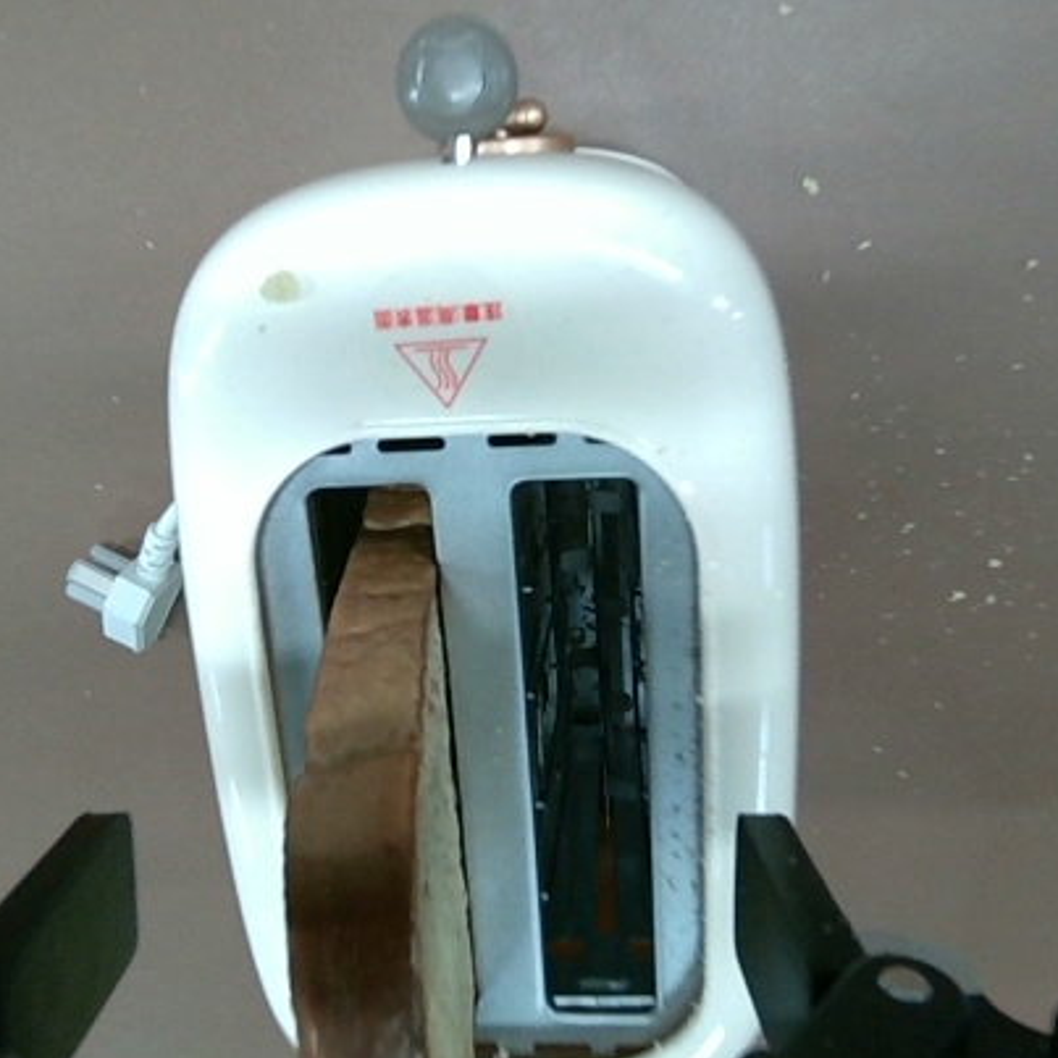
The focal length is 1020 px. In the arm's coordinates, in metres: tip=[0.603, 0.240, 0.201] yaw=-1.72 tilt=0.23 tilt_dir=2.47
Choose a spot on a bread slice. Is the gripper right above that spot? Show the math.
Bread slice: at (379, 794)
Spot straight below the gripper: (437, 834)
Error right in the image ≈ -0.009 m
Error up in the image ≈ 0.007 m
Image right, in the arm's axes = (cos(yaw), sin(yaw)) = (cos(-1.72), sin(-1.72)) = (-0.149, -0.989)
Image up, in the arm's axes = (-sin(yaw), cos(yaw)) = (0.989, -0.149)
Move = error right × image right + error up × image up = -0.009 × (-0.149, -0.989) + 0.007 × (0.989, -0.149) = (0.008, 0.008) m
Goal = tip + move = (0.603, 0.240) + (0.008, 0.008) = (0.611, 0.248) m
Distance to move = √(0.008² + 0.008²) = 0.011 m
Lined up (within 0.02 m)? 0.011 < 0.02, so yes
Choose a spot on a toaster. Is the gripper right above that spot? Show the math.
Toaster: at (489, 597)
Spot straight below the gripper: (437, 834)
Error right in the image ≈ 0.002 m
Error up in the image ≈ 0.015 m
Image right, in the arm's axes = (cos(yaw), sin(yaw)) = (cos(-1.72), sin(-1.72)) = (-0.149, -0.989)
Image up, in the arm's axes = (-sin(yaw), cos(yaw)) = (0.989, -0.149)
Move = error right × image right + error up × image up = 0.002 × (-0.149, -0.989) + 0.015 × (0.989, -0.149) = (0.015, -0.004) m
Goal = tip + move = (0.603, 0.240) + (0.015, -0.004) = (0.618, 0.236) m
Distance to move = √(0.015² + (-0.004)²) = 0.016 m
Lined up (within 0.02 m)? 0.016 < 0.02, so yes
